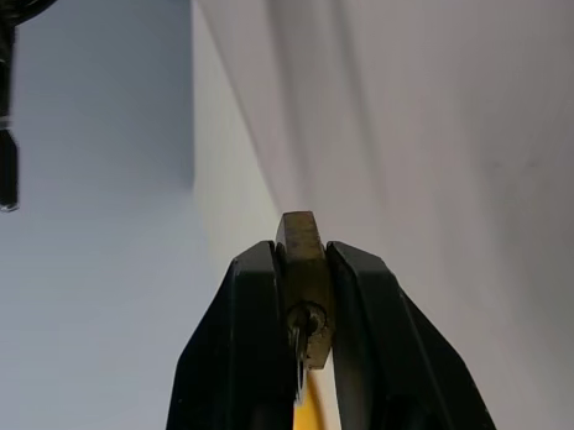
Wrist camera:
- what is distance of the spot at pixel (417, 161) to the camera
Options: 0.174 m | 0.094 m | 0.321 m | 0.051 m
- 0.174 m
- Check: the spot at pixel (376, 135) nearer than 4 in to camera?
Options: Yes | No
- No
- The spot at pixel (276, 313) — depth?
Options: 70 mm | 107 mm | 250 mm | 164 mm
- 70 mm
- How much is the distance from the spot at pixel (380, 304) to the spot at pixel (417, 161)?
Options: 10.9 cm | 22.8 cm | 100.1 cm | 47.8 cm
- 10.9 cm
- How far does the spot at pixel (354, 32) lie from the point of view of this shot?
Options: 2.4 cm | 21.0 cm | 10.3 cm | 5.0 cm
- 21.0 cm
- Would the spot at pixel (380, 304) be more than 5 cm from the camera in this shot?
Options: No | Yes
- Yes
